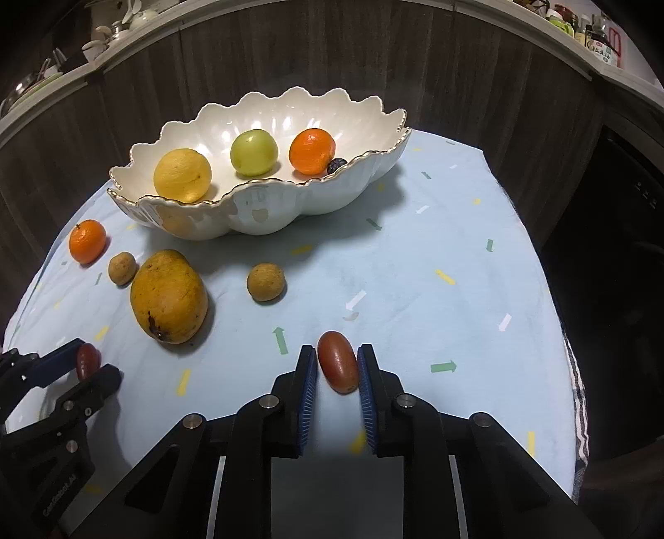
the spot at (286, 474) depth (from camera) - 0.089 m.
dist the spot at (421, 307) to the spot at (349, 341) - 0.047 m.
the spot at (349, 341) depth - 0.131 m.
range to the spot at (410, 411) - 0.072 m.
the spot at (154, 327) vs the spot at (401, 328) nearer camera - The spot at (154, 327).
